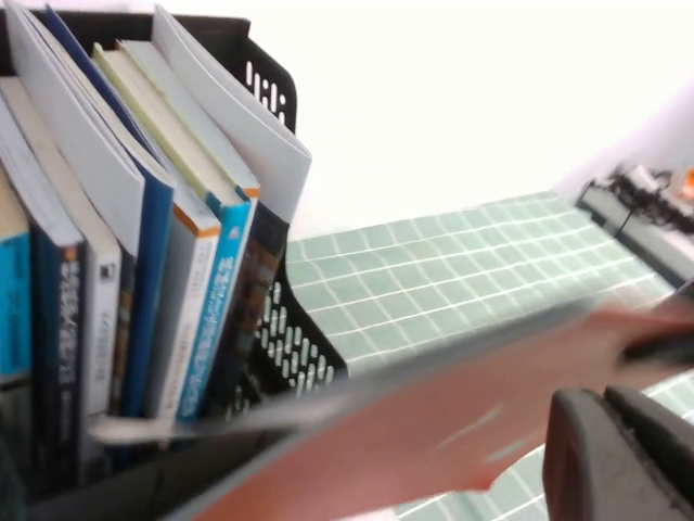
(1) From the camera, how far is the point at (455, 80)?
[A] 24.0 cm
[B] 44.2 cm
[C] 81.4 cm
Solution: C
(2) Distance of the point at (652, 467) from the lens?
[A] 1.0 cm
[B] 4.3 cm
[C] 2.1 cm
[D] 8.6 cm
Solution: D
(3) What's farther from the viewpoint: the point at (590, 432) or the point at (426, 86)?
[A] the point at (590, 432)
[B] the point at (426, 86)
Solution: B
(4) Of the two, the point at (502, 39) and the point at (659, 483), which is closest to the camera?
[A] the point at (502, 39)
[B] the point at (659, 483)
Solution: B
(5) How far is the point at (69, 496) from me, looking through this camera?
[A] 34.9 cm
[B] 24.5 cm
[C] 17.2 cm
Solution: A
(6) How distant is the point at (590, 432) from the point at (502, 39)?
[A] 42.3 cm
[B] 79.1 cm
[C] 22.6 cm
Solution: B
(7) what is distance between the point at (652, 467) and the point at (659, 483)
Solution: 0.4 cm
(8) Q: distance between the point at (426, 86) and the point at (455, 80)?
[A] 1.1 cm
[B] 4.7 cm
[C] 2.3 cm
[D] 0.5 cm
Solution: B
